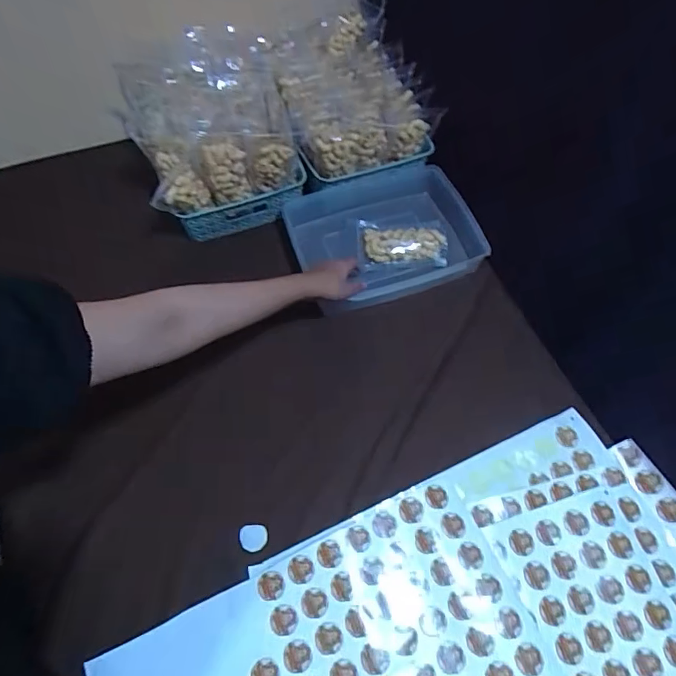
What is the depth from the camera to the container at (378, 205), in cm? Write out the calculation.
Opposite edges: (297, 263), (469, 209)
Real size across the line of sight ≈ 30.8 cm
Apparent size = √((469 − 297)² + (263 − 209)²) = 180 px
Focal length ≈ 460 px
Distance from the camera = focal length × real size ÷ apparent size = 460 × 30.8 ÷ 180 = 78.7 cm
